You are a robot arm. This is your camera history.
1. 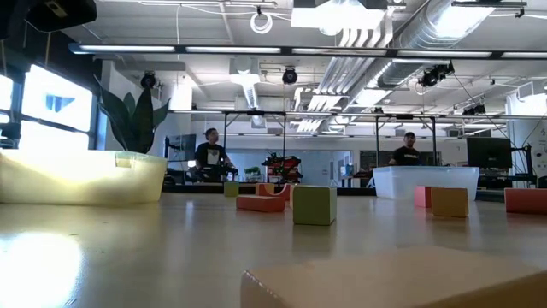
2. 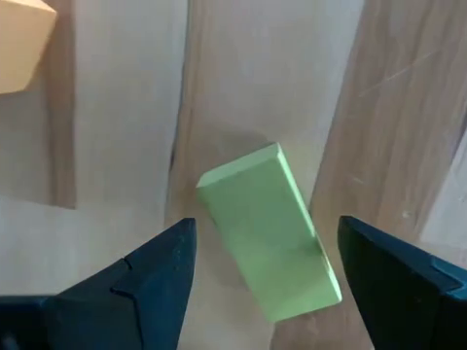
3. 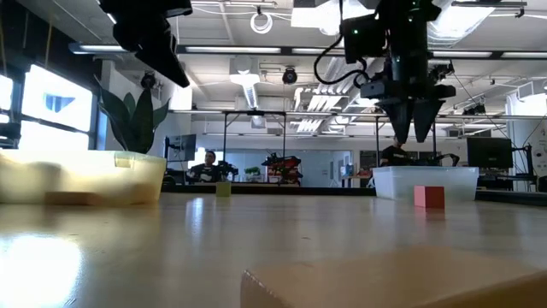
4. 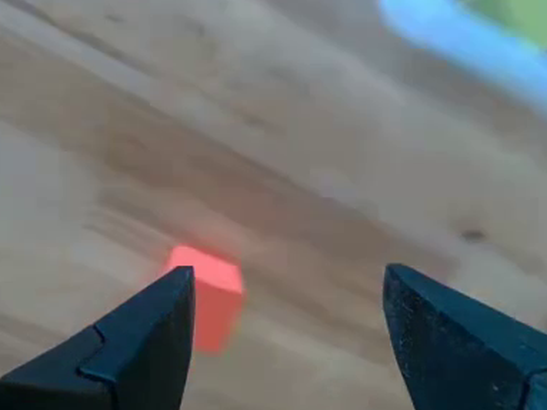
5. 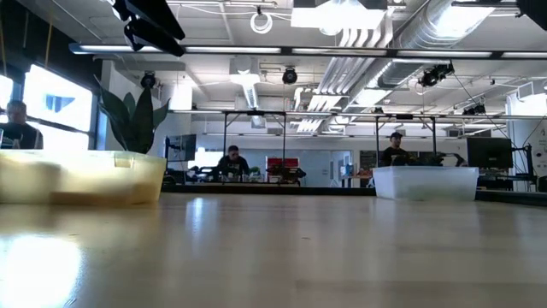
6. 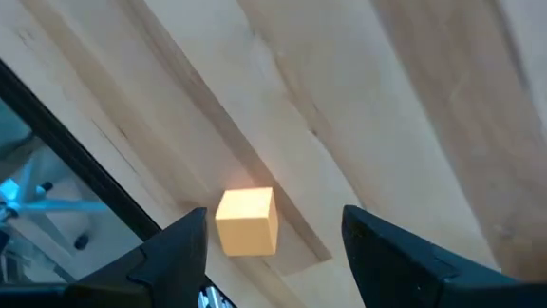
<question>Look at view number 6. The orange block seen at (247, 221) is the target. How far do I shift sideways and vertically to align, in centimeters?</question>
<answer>Left by 1.1 centimeters; down by 3.6 centimeters</answer>
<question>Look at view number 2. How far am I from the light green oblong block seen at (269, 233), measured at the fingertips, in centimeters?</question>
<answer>Around 0.5 centimeters</answer>
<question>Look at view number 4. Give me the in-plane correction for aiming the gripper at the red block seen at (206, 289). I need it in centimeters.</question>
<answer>Left by 2.8 centimeters; down by 4.1 centimeters</answer>
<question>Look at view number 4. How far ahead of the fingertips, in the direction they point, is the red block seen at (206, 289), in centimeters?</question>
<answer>Around 6.6 centimeters</answer>
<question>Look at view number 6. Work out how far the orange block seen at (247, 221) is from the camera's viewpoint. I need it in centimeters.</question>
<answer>Around 17.7 centimeters</answer>
